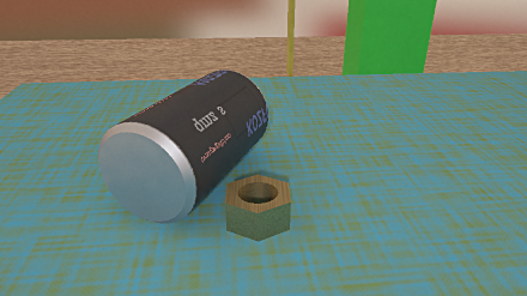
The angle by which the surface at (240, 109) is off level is 56 deg.
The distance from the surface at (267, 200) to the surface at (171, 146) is 7.4 cm.
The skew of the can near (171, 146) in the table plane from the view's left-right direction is 68 deg.
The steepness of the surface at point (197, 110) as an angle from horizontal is 28 deg.
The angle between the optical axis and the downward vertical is 64 deg.
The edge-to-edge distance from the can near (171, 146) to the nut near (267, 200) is 0.7 cm.
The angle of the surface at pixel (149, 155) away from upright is 0 deg.
